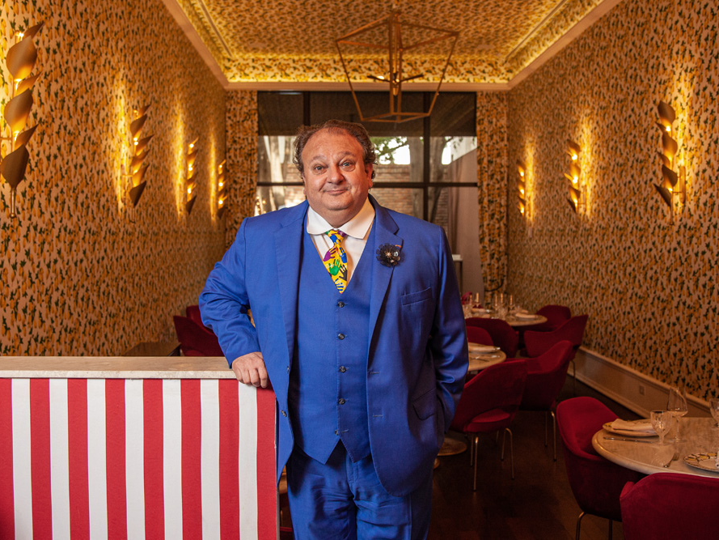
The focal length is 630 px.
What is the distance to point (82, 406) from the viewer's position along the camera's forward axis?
5.65ft

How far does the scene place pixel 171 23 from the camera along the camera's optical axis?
6.11 meters

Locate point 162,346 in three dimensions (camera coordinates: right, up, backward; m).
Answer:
(-1.58, -0.61, -4.98)

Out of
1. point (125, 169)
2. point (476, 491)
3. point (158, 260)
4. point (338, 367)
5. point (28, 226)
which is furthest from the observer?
point (158, 260)

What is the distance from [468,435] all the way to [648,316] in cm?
200

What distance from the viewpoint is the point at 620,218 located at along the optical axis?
5870 mm

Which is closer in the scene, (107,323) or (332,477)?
(332,477)

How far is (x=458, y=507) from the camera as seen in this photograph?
3592 mm

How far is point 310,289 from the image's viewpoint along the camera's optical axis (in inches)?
65.6

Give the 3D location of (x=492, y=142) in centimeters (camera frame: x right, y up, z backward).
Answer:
(202, 195, -958)

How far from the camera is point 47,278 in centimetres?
336

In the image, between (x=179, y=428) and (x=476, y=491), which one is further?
(x=476, y=491)

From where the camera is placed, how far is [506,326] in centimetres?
557

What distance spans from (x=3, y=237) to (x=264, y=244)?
1877mm

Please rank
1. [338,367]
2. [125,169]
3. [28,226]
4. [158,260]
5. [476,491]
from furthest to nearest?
[158,260], [125,169], [476,491], [28,226], [338,367]

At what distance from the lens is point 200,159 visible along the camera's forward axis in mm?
7591

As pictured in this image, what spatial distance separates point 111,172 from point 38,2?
4.28 feet

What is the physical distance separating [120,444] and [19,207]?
1.88 metres

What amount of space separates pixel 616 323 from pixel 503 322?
121 centimetres

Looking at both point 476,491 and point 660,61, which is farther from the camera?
point 660,61

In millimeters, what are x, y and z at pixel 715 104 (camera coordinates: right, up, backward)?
(2459, 1140, -4362)

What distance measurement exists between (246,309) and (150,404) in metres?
0.38

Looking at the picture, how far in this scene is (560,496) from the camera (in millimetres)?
3741
